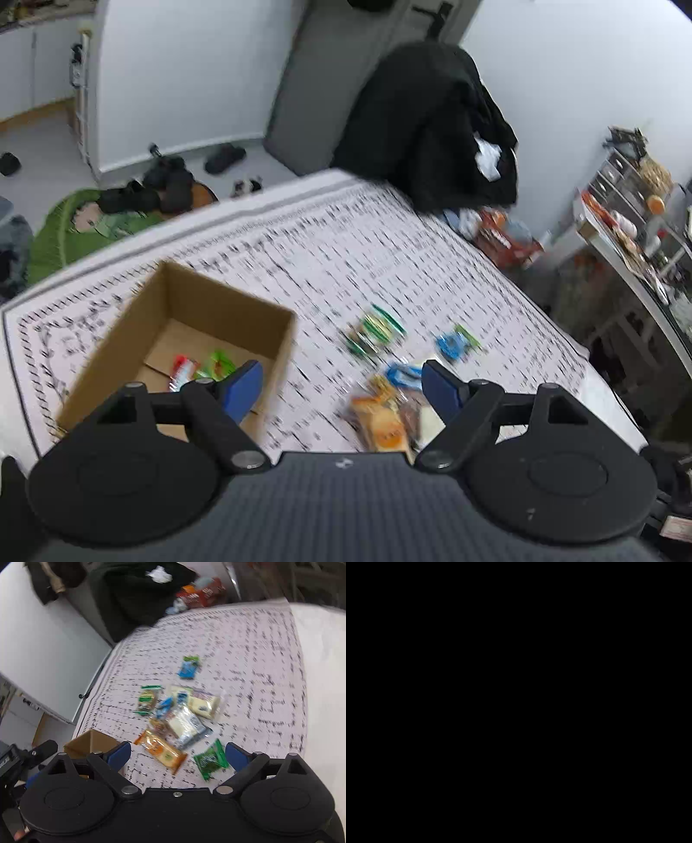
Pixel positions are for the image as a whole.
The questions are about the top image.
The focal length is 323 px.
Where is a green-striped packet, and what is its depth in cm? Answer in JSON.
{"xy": [375, 331], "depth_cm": 40.6}
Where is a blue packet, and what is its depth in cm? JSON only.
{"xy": [403, 374], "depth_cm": 36.4}
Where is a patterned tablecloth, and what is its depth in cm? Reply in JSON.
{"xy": [303, 251], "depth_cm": 48.5}
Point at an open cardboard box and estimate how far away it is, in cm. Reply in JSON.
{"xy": [182, 328], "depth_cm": 33.4}
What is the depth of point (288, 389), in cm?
33.7
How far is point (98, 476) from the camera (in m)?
0.04
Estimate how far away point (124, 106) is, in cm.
86.2
